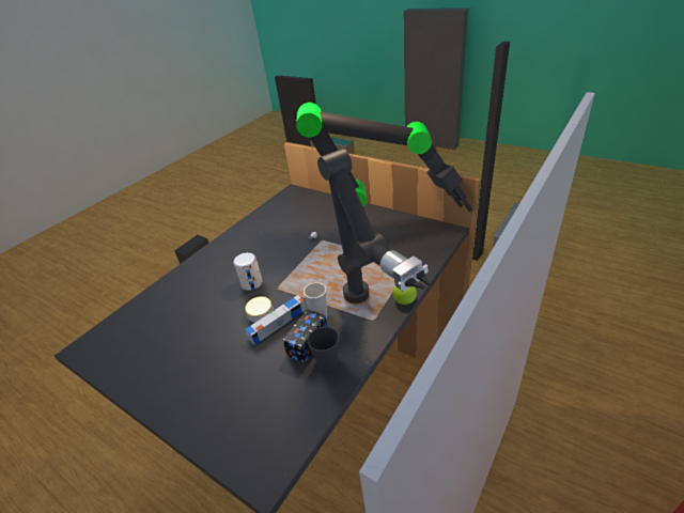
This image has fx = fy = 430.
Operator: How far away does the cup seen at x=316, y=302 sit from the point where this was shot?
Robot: Around 1.24 m.
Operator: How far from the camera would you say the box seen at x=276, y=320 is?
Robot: Around 1.28 m.
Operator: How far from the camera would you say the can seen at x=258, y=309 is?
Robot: Around 1.33 m.
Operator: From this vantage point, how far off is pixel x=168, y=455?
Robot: Around 2.01 m.
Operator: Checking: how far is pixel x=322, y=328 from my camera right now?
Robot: Around 1.16 m.
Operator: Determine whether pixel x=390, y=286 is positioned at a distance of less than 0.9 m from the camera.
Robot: No.
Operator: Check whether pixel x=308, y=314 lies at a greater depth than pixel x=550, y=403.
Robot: No.
